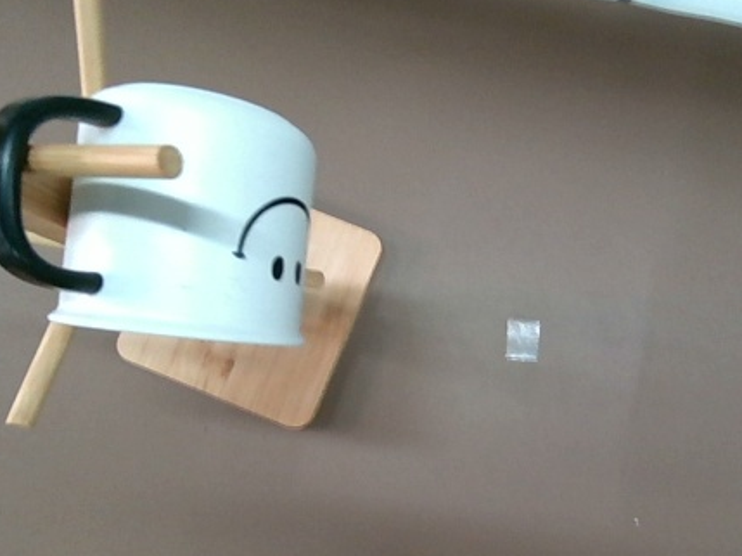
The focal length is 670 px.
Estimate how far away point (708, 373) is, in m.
0.516
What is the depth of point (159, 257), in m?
0.229
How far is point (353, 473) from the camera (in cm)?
51.1
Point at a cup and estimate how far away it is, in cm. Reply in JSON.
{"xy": [194, 253], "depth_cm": 23.3}
